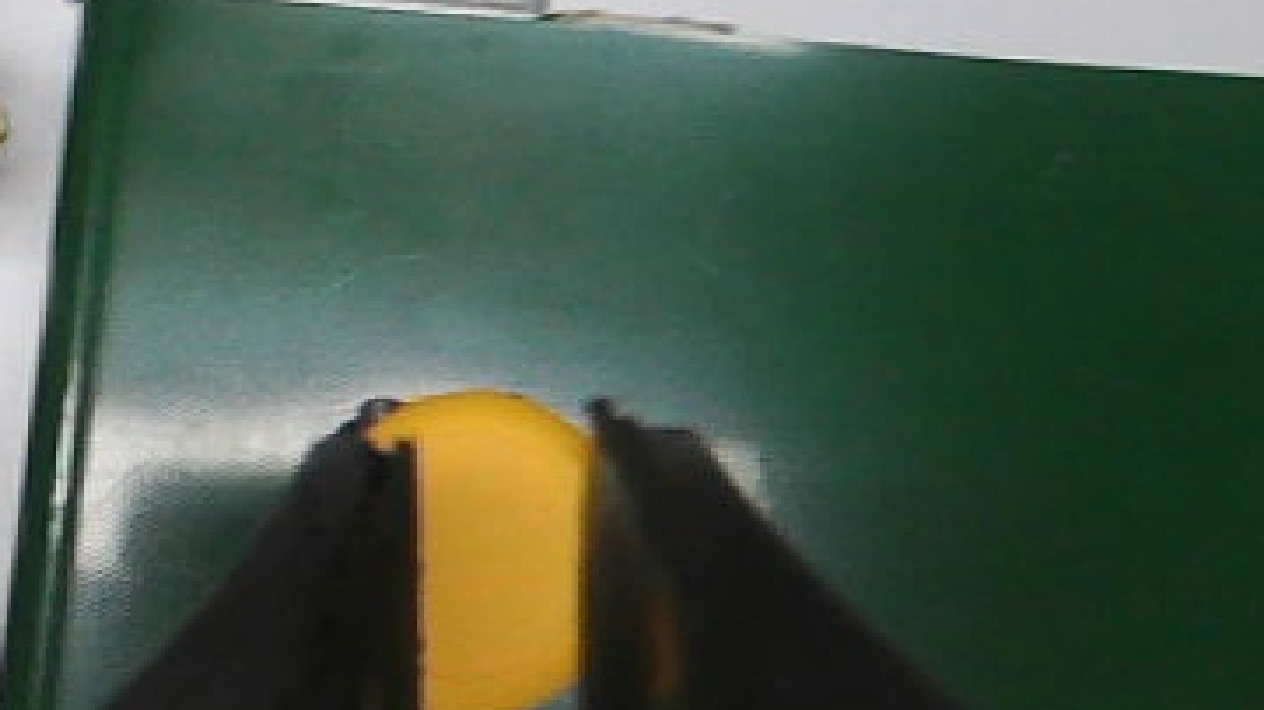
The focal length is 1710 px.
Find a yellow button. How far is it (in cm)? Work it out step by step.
Pixel: (491, 543)
Endpoints: (469, 394), (532, 706)
Apparent span = sqrt((532 - 469)^2 + (706 - 394)^2) = 318 px
Actual span: about 2.4 cm
Distance from the camera = focal length * actual span / apparent span = 1710 * 2.4 / 318 = 12.9 cm
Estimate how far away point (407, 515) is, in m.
0.119
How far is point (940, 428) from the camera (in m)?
0.288
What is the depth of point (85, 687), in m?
0.264
